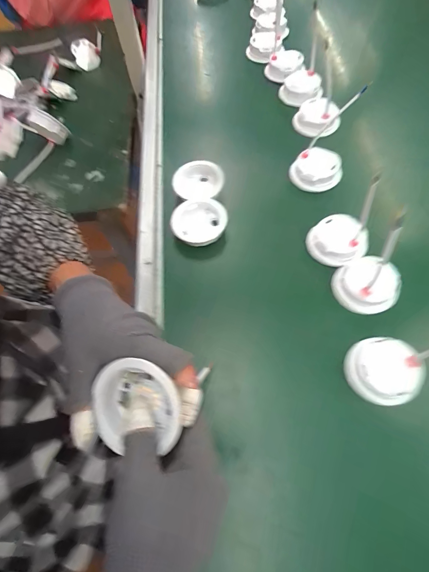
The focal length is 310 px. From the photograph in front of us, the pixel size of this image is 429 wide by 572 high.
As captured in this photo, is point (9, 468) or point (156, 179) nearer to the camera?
point (9, 468)

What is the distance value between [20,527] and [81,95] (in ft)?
2.413

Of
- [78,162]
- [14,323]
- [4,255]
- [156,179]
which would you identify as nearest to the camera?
[4,255]

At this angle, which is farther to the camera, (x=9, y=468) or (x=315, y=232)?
(x=315, y=232)

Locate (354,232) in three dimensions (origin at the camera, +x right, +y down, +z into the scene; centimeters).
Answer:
(18.0, -6.9, 40.9)

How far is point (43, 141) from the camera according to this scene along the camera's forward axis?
1.941 feet

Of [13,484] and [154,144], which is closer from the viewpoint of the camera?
[13,484]

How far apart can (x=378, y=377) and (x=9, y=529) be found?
43.6cm

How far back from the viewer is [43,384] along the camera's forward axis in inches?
14.74

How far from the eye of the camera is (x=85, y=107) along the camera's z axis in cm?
65.0

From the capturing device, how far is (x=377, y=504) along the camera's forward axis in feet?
1.726

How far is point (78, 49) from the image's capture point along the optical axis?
2.211ft

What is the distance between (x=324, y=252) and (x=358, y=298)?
74mm

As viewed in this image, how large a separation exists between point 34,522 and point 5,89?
728 millimetres

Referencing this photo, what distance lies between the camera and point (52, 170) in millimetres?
560

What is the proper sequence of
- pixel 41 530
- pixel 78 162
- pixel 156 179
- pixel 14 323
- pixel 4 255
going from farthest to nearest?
pixel 78 162 → pixel 156 179 → pixel 14 323 → pixel 41 530 → pixel 4 255

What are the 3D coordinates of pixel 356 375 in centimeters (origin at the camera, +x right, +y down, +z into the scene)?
(15.4, 9.8, 34.1)

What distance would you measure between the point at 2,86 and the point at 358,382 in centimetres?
79.5

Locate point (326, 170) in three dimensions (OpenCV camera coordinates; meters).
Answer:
(0.165, -0.168, 0.466)

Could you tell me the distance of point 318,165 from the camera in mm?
469

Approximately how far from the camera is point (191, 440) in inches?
8.34

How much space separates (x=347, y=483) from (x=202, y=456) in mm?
494

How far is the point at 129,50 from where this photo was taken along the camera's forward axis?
1.879ft
